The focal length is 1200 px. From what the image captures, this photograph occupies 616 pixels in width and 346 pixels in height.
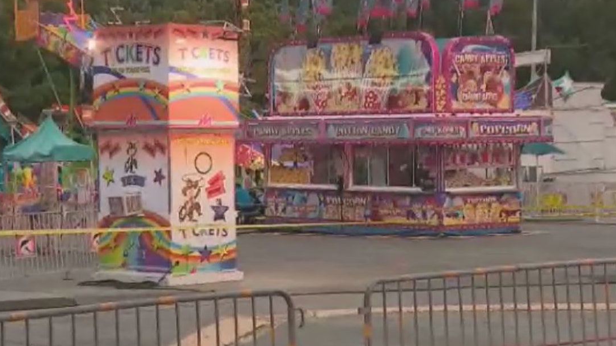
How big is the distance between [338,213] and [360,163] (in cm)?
135

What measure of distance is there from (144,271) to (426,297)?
5.93 meters

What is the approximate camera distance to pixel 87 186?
104 feet

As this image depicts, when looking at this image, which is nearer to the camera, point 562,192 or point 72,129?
point 562,192

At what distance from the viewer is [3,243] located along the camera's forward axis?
2083 centimetres

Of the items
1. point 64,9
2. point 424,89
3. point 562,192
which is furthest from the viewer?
point 64,9

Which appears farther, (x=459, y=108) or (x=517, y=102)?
(x=517, y=102)

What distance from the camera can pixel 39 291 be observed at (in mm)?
16614

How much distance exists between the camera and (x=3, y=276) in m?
18.9

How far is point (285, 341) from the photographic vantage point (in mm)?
11021

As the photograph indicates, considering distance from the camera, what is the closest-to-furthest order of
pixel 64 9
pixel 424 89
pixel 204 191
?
pixel 204 191 < pixel 424 89 < pixel 64 9

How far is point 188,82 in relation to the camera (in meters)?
17.1

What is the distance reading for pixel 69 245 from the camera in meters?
20.5

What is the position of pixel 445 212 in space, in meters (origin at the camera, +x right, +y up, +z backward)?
(3.21, -0.92, -28.05)

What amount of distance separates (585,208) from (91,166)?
15087 millimetres

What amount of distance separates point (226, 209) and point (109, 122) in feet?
7.00

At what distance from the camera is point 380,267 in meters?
20.6

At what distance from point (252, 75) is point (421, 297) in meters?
41.7

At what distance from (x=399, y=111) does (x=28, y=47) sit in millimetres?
31890

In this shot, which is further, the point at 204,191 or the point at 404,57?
the point at 404,57

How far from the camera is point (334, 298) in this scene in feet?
52.9

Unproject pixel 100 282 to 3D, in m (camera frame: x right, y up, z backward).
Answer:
(-3.05, -1.61, -17.62)

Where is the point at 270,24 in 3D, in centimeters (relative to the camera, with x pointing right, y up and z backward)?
(-177, 690, -5572)
